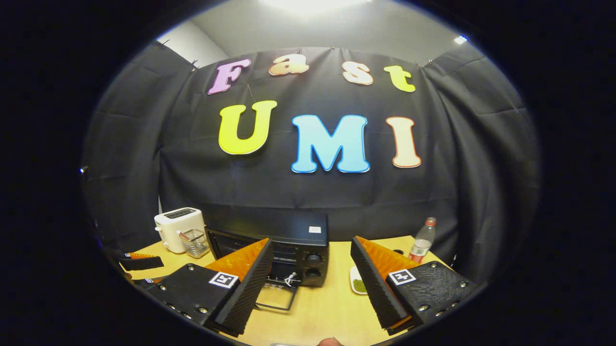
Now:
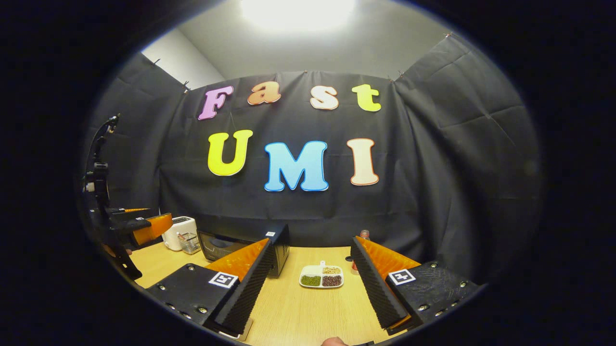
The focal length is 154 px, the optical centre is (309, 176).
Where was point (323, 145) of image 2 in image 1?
[363, 120]
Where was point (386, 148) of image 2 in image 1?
[425, 130]
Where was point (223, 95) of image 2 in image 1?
[238, 68]
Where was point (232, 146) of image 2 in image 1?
[251, 119]
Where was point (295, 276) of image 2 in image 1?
[343, 281]
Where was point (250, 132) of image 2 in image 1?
[274, 103]
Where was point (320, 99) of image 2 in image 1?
[354, 73]
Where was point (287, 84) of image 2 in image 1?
[314, 57]
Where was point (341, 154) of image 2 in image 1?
[381, 132]
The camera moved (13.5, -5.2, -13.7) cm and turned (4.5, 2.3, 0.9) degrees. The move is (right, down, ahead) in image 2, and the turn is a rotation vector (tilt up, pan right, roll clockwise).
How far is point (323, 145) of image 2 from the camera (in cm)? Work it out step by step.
Same point in image 1: (363, 120)
Lens distortion: too large to triangulate
Depth ≈ 78.9 cm
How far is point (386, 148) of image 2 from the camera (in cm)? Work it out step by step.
Same point in image 1: (425, 130)
Lens distortion: too large to triangulate
Depth ≈ 77.7 cm
